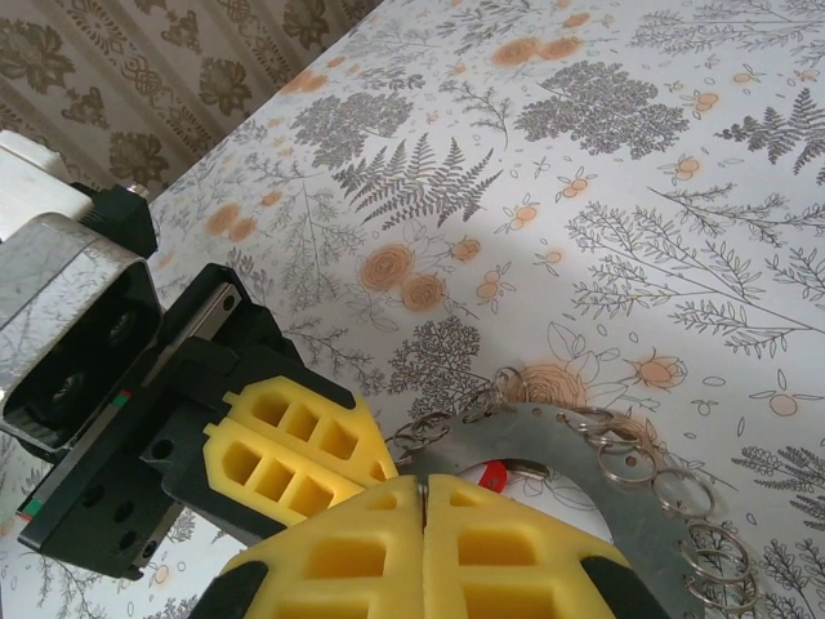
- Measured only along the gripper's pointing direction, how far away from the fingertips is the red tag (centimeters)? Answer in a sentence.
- In the pointing direction, the distance still to close between the jaws and the red tag is 10.1 centimetres.
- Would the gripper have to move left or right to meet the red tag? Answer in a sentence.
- Compared with the jaws, the red tag is off to the right.
